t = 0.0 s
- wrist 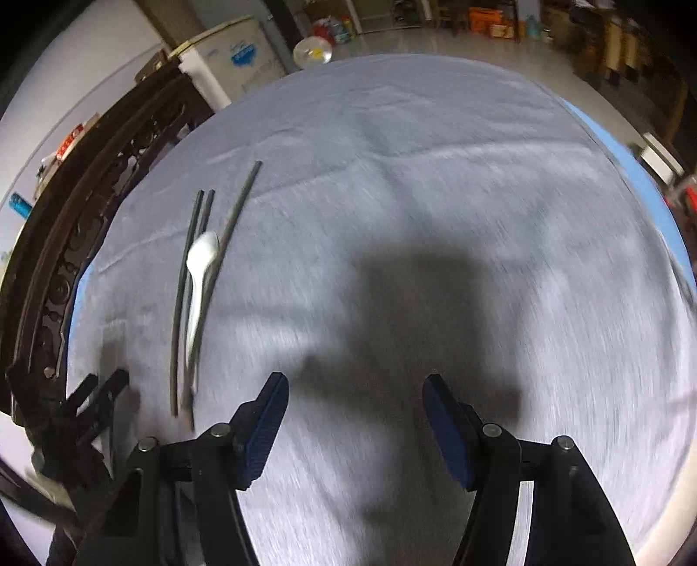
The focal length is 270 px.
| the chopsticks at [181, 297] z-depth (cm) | 22.1 |
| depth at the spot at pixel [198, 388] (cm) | 18.2 |
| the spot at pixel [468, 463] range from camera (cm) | 6.4 |
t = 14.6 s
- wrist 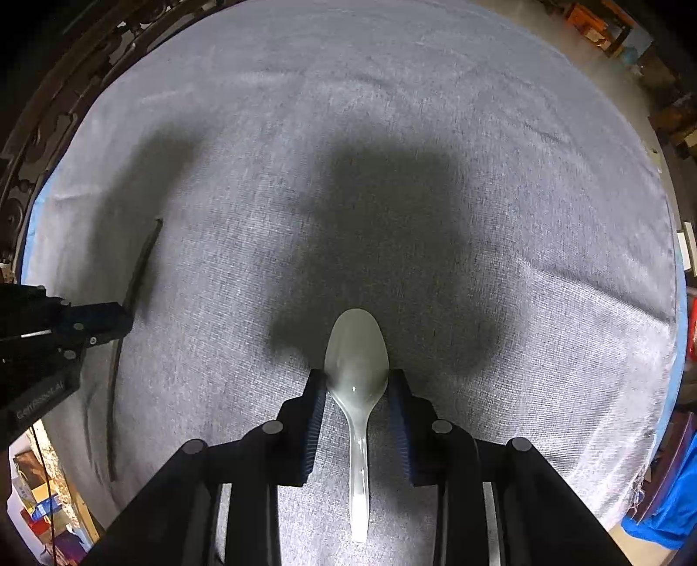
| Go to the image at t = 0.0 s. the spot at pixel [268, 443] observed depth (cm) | 8.5 |
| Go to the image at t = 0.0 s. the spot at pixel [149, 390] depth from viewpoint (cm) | 19.6 |
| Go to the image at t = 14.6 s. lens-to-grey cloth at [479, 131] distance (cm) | 14.5 |
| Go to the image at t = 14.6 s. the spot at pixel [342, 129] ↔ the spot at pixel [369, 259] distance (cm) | 9.2 |
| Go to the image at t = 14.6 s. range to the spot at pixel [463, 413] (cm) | 13.8 |
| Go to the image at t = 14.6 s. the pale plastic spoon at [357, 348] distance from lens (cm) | 12.8 |
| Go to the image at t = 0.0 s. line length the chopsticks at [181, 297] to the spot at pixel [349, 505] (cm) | 22.7 |
